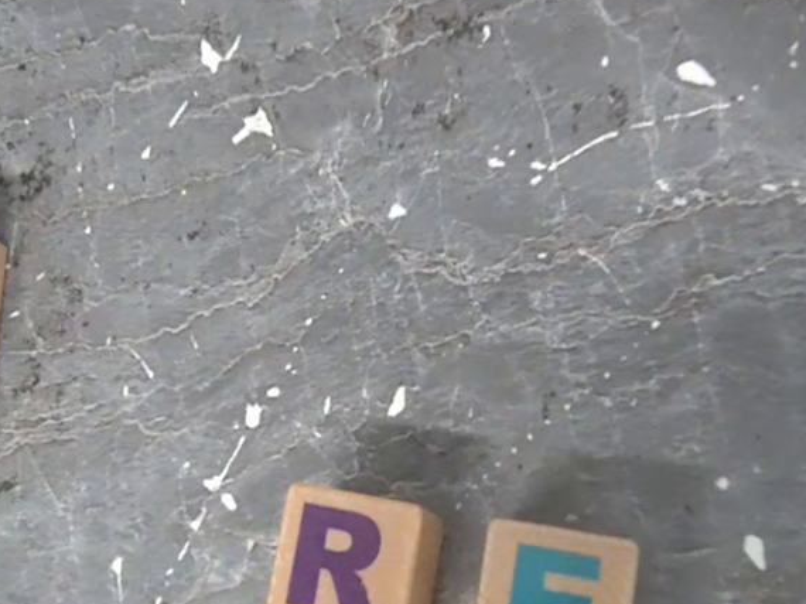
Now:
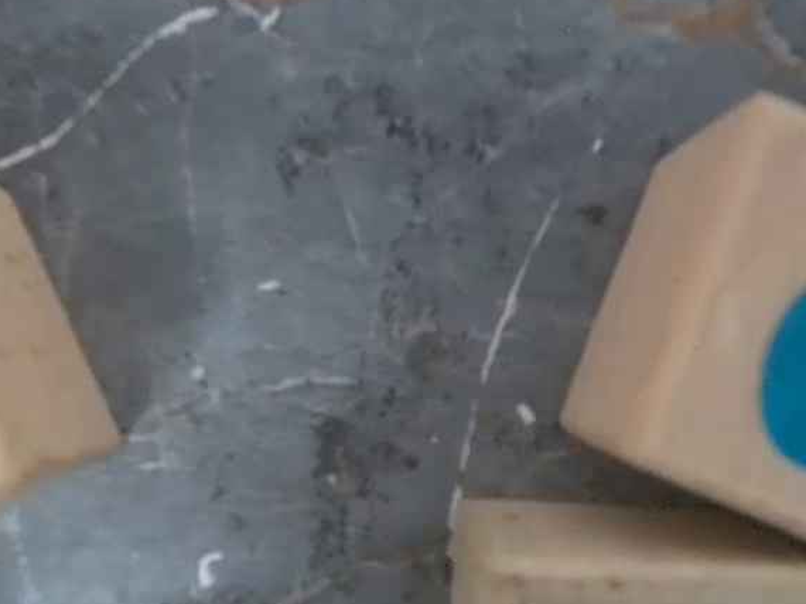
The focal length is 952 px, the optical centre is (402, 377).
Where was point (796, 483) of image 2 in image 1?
out of view
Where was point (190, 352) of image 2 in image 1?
out of view
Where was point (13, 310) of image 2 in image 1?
out of view
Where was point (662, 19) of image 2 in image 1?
out of view
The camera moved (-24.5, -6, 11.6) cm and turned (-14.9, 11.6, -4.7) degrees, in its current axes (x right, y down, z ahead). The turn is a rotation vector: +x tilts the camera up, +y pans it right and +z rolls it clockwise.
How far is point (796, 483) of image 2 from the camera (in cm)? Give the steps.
Same point in image 1: out of view, so can't triangulate
Depth ≈ 7.6 cm
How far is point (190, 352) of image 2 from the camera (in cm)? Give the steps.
Same point in image 1: out of view, so can't triangulate
Depth ≈ 10.4 cm
